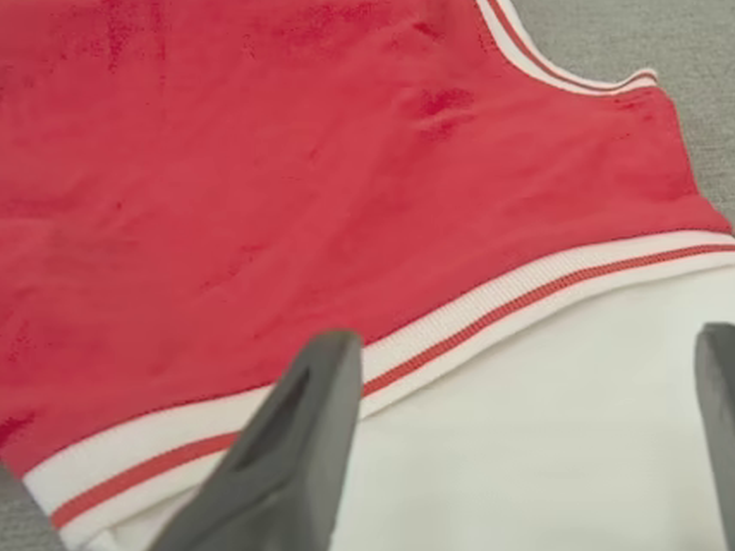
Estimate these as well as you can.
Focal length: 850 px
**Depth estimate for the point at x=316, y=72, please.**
About 293 mm.

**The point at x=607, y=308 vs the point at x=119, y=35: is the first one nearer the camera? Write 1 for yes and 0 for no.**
1

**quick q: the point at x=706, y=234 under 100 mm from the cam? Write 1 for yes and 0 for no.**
0

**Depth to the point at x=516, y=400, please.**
Estimated at 180 mm.

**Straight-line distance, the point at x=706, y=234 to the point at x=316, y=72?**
Around 148 mm.

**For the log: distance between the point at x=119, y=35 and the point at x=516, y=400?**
Roughly 204 mm in a straight line.

